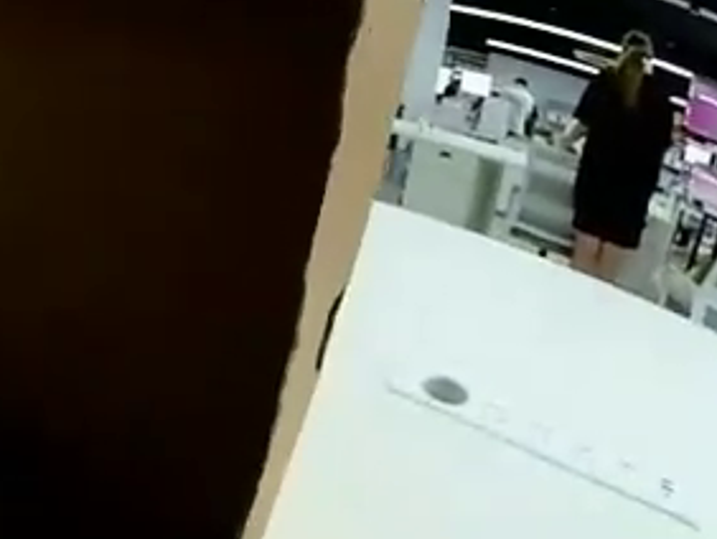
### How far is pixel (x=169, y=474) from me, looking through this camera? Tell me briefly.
Seen from the camera, pixel (x=169, y=474) lies at a depth of 14.6 cm.

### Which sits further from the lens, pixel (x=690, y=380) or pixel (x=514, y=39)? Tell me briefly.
Of pixel (x=514, y=39) and pixel (x=690, y=380), the one with the larger depth is pixel (x=514, y=39).

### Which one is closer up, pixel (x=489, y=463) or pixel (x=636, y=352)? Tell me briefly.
Out of pixel (x=489, y=463) and pixel (x=636, y=352), closest to the camera is pixel (x=489, y=463).

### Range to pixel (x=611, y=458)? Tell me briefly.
In this image, the depth of pixel (x=611, y=458) is roughly 39.1 cm.

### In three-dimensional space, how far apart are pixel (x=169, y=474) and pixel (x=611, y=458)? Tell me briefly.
The 3D distance between pixel (x=169, y=474) and pixel (x=611, y=458) comes to 37.5 cm.

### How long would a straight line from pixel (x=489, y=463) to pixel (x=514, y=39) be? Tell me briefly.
From pixel (x=489, y=463) to pixel (x=514, y=39) it is 674.8 cm.

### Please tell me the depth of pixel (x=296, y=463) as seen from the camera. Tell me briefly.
From the lens, pixel (x=296, y=463) is about 31.1 cm away.

